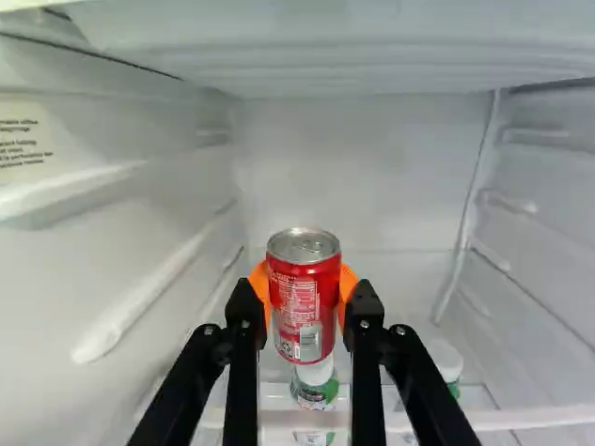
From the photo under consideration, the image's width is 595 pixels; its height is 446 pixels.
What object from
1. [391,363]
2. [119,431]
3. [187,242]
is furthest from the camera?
[187,242]

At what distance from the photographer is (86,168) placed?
0.129 m

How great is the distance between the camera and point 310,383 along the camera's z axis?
0.209 m

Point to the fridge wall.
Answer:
(35,190)

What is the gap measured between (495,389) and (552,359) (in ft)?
0.390

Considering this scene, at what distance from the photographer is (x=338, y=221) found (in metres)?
0.372

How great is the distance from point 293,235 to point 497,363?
1.192ft

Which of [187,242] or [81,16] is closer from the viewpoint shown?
[81,16]

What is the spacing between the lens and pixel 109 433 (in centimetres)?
13.2

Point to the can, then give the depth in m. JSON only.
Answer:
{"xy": [306, 301], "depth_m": 0.157}

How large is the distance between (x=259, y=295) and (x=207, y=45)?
13.5 cm

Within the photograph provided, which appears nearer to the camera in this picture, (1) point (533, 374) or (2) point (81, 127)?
(2) point (81, 127)

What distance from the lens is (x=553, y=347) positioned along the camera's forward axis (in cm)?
21.7

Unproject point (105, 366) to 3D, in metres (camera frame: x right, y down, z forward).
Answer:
(-0.116, 0.087, 0.134)

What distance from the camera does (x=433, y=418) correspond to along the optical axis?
7.8 cm

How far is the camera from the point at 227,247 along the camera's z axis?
1.043 feet

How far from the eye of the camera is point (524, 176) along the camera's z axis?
10.44 inches

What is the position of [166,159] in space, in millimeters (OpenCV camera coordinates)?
(-110, -54, 197)

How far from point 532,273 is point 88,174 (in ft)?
1.408
